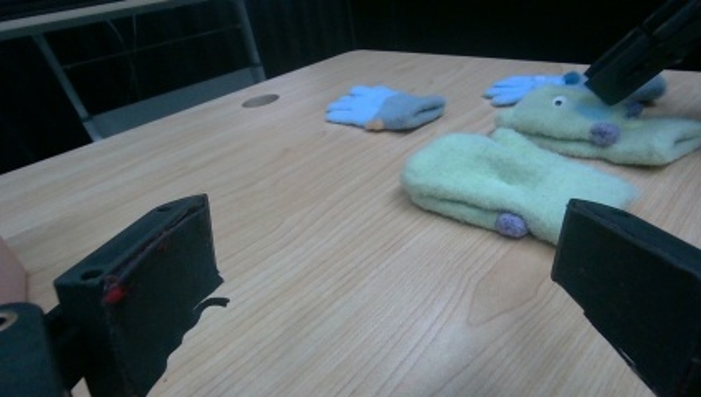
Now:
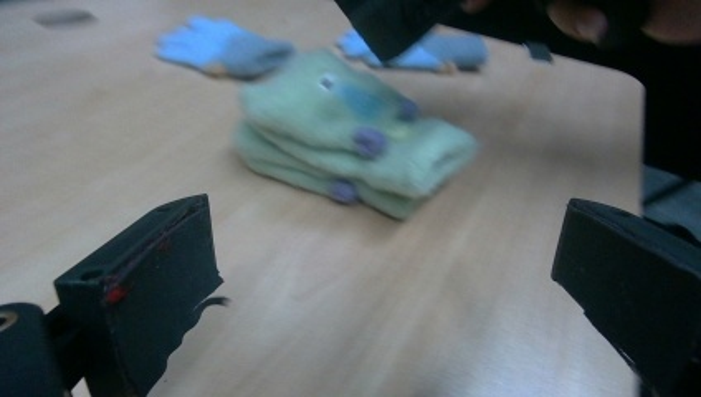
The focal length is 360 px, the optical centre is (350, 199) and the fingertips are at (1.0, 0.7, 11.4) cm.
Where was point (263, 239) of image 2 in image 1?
[433, 268]
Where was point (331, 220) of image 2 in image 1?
[501, 254]
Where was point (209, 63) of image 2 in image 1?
[371, 122]
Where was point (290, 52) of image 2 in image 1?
[442, 105]
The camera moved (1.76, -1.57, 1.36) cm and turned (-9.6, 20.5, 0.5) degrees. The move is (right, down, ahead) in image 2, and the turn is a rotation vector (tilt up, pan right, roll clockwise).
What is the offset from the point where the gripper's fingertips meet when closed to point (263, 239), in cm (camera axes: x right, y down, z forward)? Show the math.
Same point in image 1: (433, 268)
Lens distortion: small
Without the rotation = (433, 268) rotated by (9.6, -20.5, -0.5) degrees = (302, 205)
Parallax in x = 302 - 263 = 39 px
Pixels from centre = 302 - 350 = -48 px
Depth = (focal length × move right - pixels from centre × move ahead) / parallax = (360 × 1.76 - (-48) × 1.36) / 39 = (633.6 - (-65.28)) / 39 = 698.88 / 39 = 17.9 cm
Right of the camera = (x - centre x) × depth / focal length = (263 - 350) × 17.9 / 360 = -4.3 cm
Down from the camera = (y - centre y) × depth / focal length = (239 - 199) × 17.9 / 360 = 2.0 cm
Offset = (right, down, depth) - fingertips = (-4.3, 2.0, 17.9) - (1.0, 0.7, 11.4) = (-5.3, 1.3, 6.5) cm
Between the fingers? no
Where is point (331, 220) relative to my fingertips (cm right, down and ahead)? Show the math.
Same point in image 1: (501, 254)
Lens distortion: small
Without the rotation = (501, 254) rotated by (9.6, -20.5, -0.5) degrees = (363, 190)
Parallax in x = 363 - 331 = 32 px
Pixels from centre = 363 - 350 = 13 px
Depth = (focal length × move right - pixels from centre × move ahead) / parallax = (360 × 1.76 - 13 × 1.36) / 32 = (633.6 - 17.68) / 32 = 615.92 / 32 = 19.2 cm
Right of the camera = (x - centre x) × depth / focal length = (331 - 350) × 19.2 / 360 = -1.0 cm
Down from the camera = (y - centre y) × depth / focal length = (220 - 199) × 19.2 / 360 = 1.1 cm
Offset = (right, down, depth) - fingertips = (-1.0, 1.1, 19.2) - (1.0, 0.7, 11.4) = (-2.0, 0.4, 7.8) cm
Between the fingers? no
